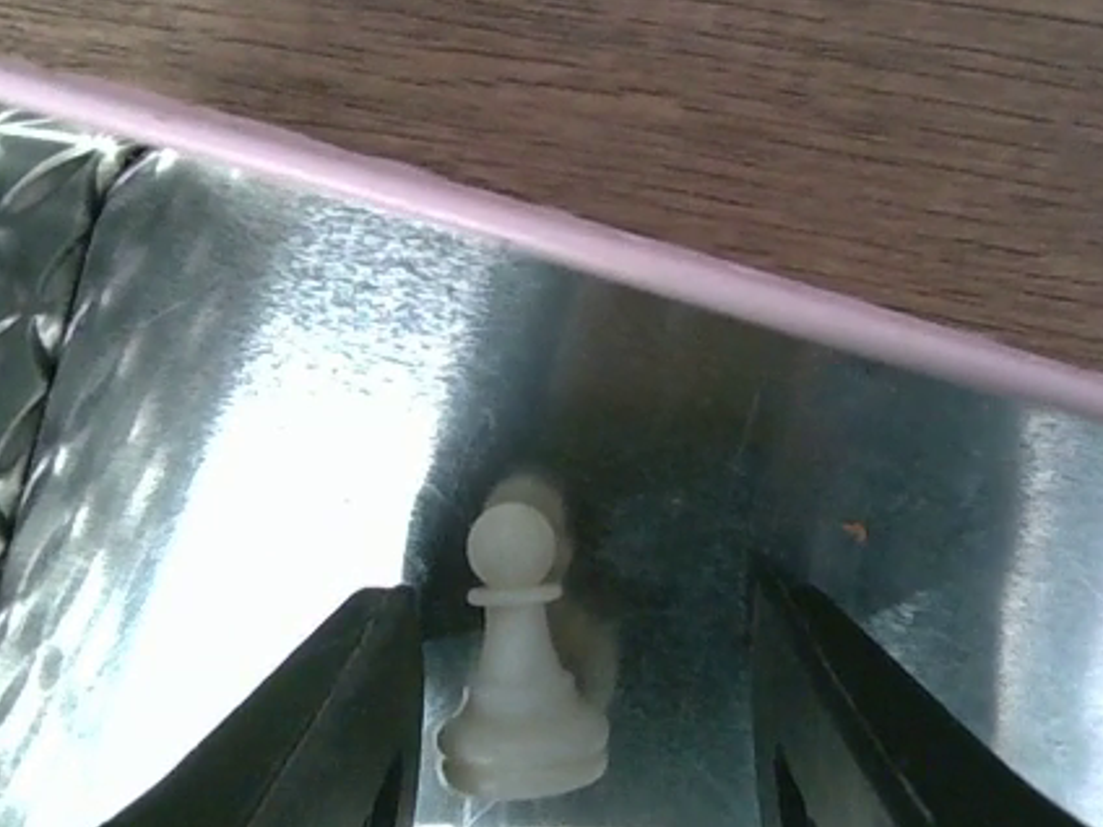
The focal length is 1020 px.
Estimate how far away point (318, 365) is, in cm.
10.2
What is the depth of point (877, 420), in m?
0.10
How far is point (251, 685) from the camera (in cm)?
10.4
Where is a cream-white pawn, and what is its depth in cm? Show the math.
Pixel: (524, 737)
Endpoints: (522, 503), (522, 799)
Apparent size = 799 - 503 = 296 px
Real size ≈ 2.7 cm
Distance = focal length × real size / apparent size = 1020 × 2.7 / 296 = 9.3 cm
